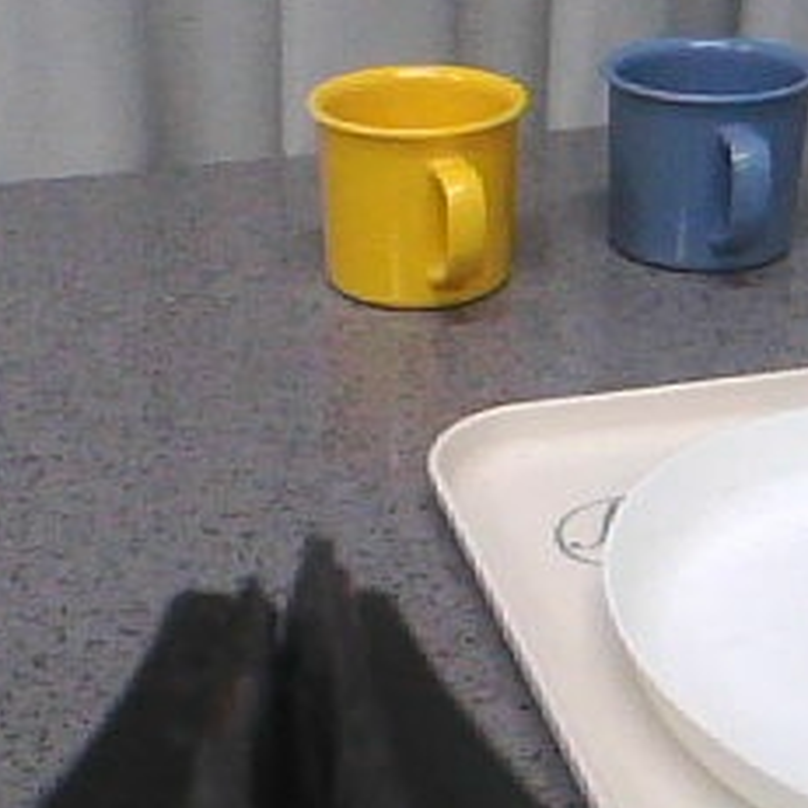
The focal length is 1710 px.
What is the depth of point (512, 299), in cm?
59.9
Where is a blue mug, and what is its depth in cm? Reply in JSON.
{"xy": [701, 113], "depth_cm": 58.4}
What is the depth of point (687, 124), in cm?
58.9
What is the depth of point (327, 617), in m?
0.11
